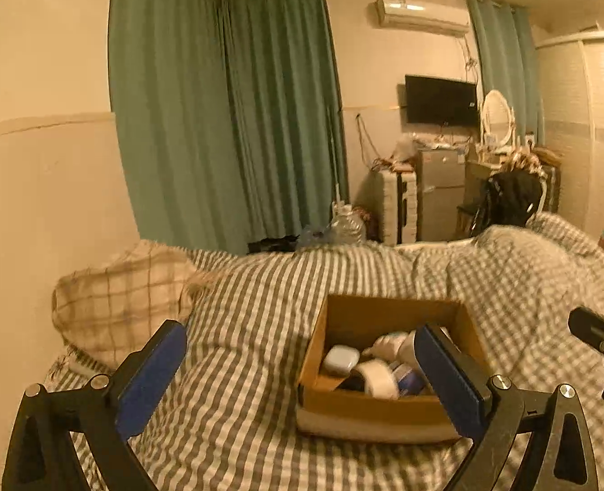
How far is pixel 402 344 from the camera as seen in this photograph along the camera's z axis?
14.10 inches

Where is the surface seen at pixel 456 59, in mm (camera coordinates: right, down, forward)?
(1446, -1733, 1845)

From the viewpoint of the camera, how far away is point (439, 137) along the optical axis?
2.125 m

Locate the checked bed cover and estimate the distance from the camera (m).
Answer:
(239,432), 0.254 m

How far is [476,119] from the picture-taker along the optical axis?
199.6 cm

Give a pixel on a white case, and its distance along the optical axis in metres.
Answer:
[341, 360], 0.388 metres

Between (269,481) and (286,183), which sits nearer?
(269,481)

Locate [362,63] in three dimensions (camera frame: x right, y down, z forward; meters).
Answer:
(0.528, -1.571, 1.983)

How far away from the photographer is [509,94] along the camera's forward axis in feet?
5.994

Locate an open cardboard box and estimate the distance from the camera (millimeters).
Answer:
(346, 409), 242 millimeters

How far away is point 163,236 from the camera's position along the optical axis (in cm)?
108.3

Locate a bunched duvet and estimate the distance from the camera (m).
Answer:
(535,243), 0.439 m

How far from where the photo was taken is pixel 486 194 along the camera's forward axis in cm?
132.0

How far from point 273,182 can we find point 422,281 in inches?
80.43

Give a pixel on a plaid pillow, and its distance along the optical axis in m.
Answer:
(117, 301), 0.428 m

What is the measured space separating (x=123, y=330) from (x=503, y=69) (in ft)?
10.584

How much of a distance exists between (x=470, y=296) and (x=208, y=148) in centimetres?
166.8

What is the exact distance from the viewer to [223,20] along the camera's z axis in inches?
69.11

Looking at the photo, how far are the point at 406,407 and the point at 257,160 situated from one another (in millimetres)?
2364

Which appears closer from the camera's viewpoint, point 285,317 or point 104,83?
point 285,317

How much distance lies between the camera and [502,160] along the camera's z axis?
74.31 inches

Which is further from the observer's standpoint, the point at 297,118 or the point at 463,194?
the point at 297,118
